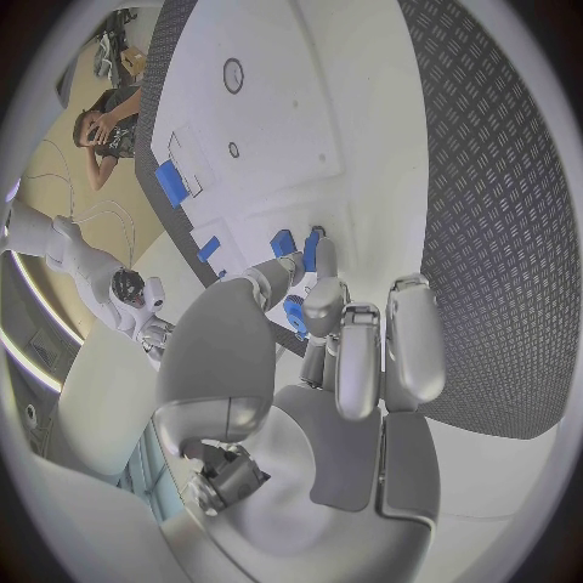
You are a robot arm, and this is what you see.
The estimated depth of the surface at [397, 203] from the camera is 8.3 cm.
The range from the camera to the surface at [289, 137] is 8.8 cm.
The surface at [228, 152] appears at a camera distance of 12.3 cm.
